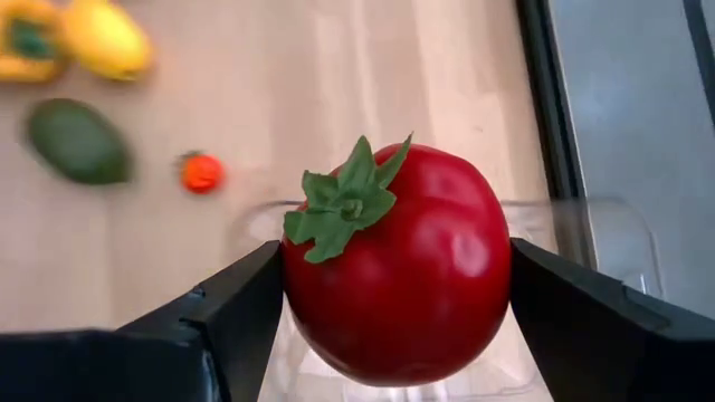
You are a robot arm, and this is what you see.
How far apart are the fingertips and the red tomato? roughly 0.030 m
